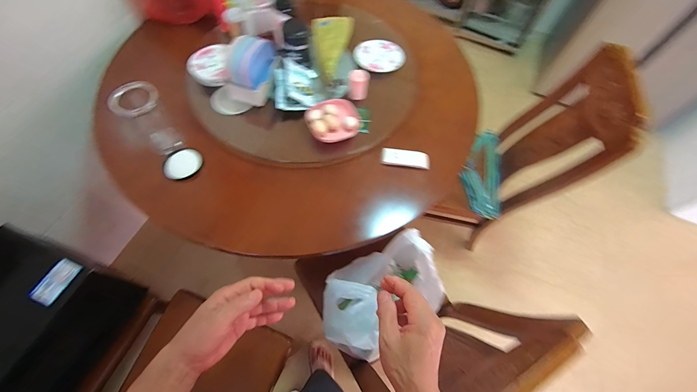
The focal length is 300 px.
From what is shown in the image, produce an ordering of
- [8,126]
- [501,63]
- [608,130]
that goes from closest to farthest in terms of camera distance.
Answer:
[608,130]
[8,126]
[501,63]

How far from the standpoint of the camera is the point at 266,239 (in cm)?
93.8

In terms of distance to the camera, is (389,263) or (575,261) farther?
(575,261)

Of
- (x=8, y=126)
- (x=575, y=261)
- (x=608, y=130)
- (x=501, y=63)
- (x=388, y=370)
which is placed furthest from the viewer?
(x=501, y=63)

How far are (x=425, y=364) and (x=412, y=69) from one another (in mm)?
955

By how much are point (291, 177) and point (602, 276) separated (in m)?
1.75

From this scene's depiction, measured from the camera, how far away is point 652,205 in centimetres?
171.9

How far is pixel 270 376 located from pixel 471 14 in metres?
2.56

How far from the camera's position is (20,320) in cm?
88.8

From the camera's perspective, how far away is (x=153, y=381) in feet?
1.16

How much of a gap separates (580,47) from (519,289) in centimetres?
134.7

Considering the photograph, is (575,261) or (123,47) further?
(575,261)

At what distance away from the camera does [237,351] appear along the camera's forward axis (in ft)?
3.04

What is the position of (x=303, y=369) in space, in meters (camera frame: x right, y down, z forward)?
(-0.193, 0.741, 1.274)

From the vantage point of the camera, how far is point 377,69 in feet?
3.33

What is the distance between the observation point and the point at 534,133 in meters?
1.12

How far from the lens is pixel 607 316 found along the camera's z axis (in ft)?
4.75

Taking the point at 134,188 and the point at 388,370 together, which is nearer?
the point at 388,370

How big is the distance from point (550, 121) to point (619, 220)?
1158 millimetres

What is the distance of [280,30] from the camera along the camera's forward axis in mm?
911

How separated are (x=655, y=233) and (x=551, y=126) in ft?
4.01

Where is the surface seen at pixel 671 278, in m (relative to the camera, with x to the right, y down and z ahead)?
(1.620, 0.415, 1.496)

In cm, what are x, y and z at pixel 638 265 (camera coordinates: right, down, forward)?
(154.2, 36.8, 158.9)
